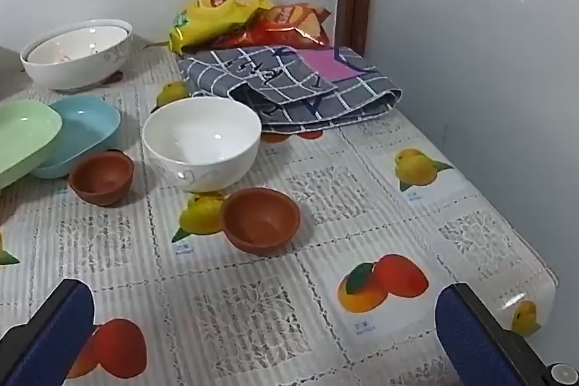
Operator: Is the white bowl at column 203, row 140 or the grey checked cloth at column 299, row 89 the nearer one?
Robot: The white bowl.
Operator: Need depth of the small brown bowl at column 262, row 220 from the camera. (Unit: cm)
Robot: 38.3 centimetres.
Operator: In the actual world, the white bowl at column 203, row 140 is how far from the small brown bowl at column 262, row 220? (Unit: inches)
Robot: 5.0 inches.
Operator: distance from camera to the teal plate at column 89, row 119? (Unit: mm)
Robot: 512 millimetres.
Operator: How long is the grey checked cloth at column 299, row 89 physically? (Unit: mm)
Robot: 281 millimetres.
